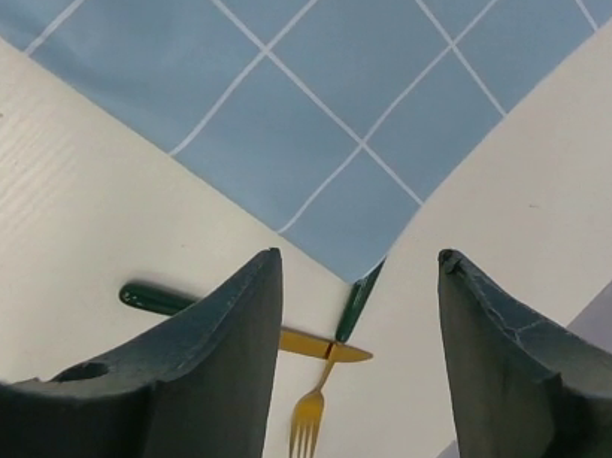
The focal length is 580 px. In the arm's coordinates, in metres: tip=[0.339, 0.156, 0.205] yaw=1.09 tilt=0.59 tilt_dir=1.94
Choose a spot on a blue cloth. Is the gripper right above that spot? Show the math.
Blue cloth: pixel (315, 11)
Spot straight below the gripper: (213, 76)
Error right in the image ≈ 0.058 m
Error up in the image ≈ 0.030 m
Image right, in the arm's axes = (cos(yaw), sin(yaw)) = (cos(1.09), sin(1.09)) = (0.462, 0.887)
Image up, in the arm's axes = (-sin(yaw), cos(yaw)) = (-0.887, 0.462)
Move = error right * image right + error up * image up = 0.058 * (0.462, 0.887) + 0.030 * (-0.887, 0.462) = (0.000, 0.065) m
New position = tip + move = (0.339, 0.156) + (0.000, 0.065) = (0.339, 0.221) m
Distance to move = sqrt(0.000^2 + 0.065^2) = 0.065 m
Lined up (within 0.02 m)? 0.065 >= 0.02, so no
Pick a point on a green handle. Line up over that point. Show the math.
Green handle: pixel (361, 290)
Spot straight below the gripper: (213, 76)
Error right in the image ≈ 0.086 m
Error up in the image ≈ -0.162 m
Image right, in the arm's axes = (cos(yaw), sin(yaw)) = (cos(1.09), sin(1.09)) = (0.462, 0.887)
Image up, in the arm's axes = (-sin(yaw), cos(yaw)) = (-0.887, 0.462)
Move = error right * image right + error up * image up = 0.086 * (0.462, 0.887) + (-0.162) * (-0.887, 0.462) = (0.183, 0.001) m
New position = tip + move = (0.339, 0.156) + (0.183, 0.001) = (0.522, 0.157) m
Distance to move = sqrt(0.183^2 + 0.001^2) = 0.183 m
Lined up already (within 0.02 m)? 0.183 >= 0.02, so no
